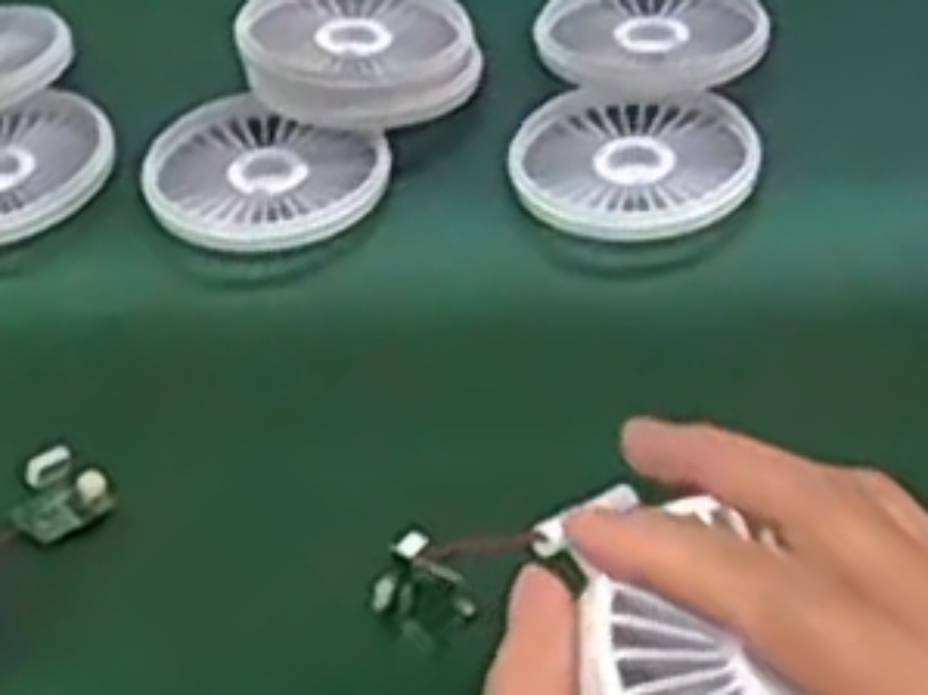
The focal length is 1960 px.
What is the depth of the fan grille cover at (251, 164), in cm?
71.3
